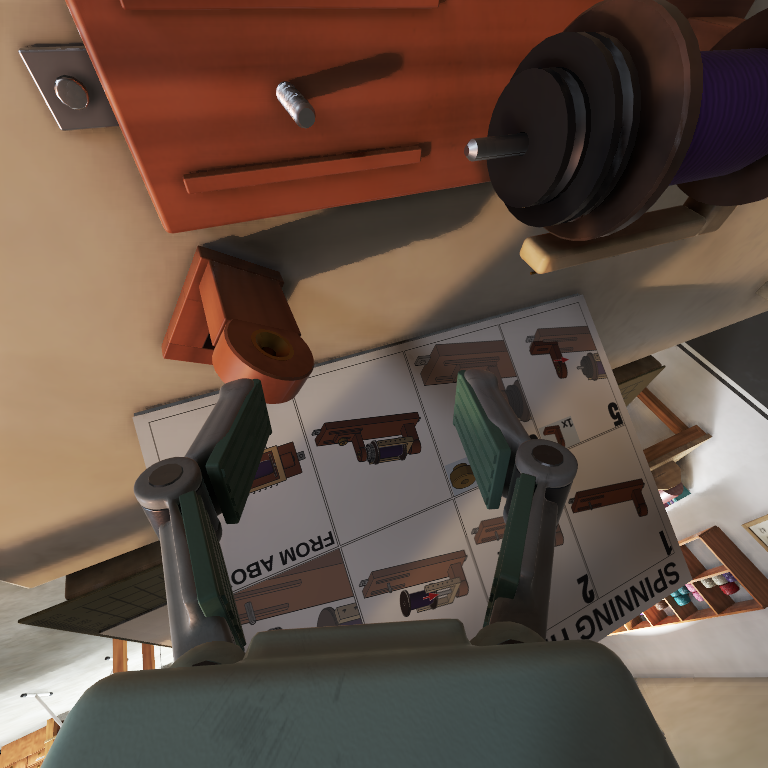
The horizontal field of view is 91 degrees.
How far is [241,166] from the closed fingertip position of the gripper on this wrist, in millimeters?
121

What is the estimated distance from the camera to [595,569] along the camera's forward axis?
13.46 inches

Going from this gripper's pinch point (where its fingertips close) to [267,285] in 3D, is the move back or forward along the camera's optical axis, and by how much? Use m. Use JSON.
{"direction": "forward", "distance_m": 0.077}

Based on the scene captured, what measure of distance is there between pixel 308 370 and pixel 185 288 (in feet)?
0.304

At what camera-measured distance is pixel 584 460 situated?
0.359 metres

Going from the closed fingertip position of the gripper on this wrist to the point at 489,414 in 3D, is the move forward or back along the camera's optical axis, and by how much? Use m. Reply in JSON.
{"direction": "back", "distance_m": 0.022}

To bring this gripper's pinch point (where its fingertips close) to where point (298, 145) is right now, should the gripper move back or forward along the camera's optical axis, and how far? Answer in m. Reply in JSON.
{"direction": "forward", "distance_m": 0.030}

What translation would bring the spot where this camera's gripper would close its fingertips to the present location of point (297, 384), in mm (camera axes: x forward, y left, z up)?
(39, 32, 11)

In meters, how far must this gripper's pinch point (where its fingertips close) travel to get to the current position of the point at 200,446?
0.053

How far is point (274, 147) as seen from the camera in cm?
16.3

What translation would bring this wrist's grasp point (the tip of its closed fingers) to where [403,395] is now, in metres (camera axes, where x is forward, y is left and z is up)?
(0.186, -0.024, 0.001)

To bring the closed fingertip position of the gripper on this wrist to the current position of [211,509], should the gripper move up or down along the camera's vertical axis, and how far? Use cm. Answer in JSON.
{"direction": "down", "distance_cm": 2.3}

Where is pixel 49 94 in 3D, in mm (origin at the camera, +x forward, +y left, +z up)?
(137, 121, 105)

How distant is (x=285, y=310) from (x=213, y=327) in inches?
1.55

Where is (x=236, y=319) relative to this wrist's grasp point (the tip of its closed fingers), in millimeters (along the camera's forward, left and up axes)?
(39, 60, 41)

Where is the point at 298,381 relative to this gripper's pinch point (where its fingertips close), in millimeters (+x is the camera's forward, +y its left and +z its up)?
(37, 31, 12)

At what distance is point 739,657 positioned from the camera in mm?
3000

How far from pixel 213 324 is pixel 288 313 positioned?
0.129 feet

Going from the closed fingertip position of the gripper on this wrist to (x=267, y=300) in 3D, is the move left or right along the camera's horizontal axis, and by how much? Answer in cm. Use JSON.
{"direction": "left", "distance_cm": 5.4}

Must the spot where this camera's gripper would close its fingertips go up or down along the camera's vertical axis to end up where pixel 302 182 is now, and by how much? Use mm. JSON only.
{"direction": "up", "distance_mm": 106}
